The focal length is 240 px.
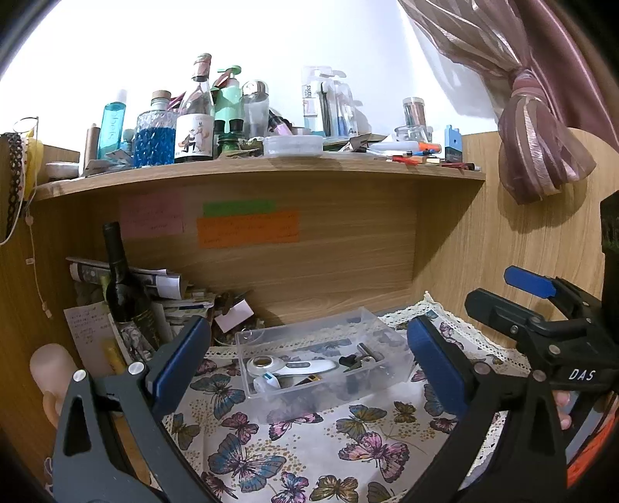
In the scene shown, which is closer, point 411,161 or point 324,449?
point 324,449

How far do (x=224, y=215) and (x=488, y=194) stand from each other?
1.723 feet

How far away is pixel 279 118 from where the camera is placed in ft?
1.188

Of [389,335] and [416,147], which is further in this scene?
[389,335]

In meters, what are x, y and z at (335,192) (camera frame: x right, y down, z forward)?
(0.056, -0.125, 0.506)

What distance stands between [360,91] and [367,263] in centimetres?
43.5

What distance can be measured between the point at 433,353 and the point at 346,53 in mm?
656

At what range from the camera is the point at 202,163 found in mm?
224

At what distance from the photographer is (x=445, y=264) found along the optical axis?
1.608 feet

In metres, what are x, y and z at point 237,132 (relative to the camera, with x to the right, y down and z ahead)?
(-0.105, -0.170, 0.304)

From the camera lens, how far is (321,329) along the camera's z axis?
464 mm

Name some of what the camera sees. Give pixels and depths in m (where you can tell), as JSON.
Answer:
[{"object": "white rotary cutter", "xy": [285, 365], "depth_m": 0.371}, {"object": "butterfly cloth", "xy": [302, 456]}, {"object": "clear plastic box", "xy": [320, 363]}, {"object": "dark wine bottle", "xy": [121, 286], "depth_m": 0.250}, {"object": "crowded shelf", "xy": [250, 165], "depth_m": 0.240}]

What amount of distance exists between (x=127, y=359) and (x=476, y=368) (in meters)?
0.460

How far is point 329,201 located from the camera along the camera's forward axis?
0.506m

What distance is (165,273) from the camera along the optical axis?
319mm

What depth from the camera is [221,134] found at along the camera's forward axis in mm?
308

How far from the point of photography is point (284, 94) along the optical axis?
43.9cm

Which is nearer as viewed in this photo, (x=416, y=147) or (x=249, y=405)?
(x=249, y=405)
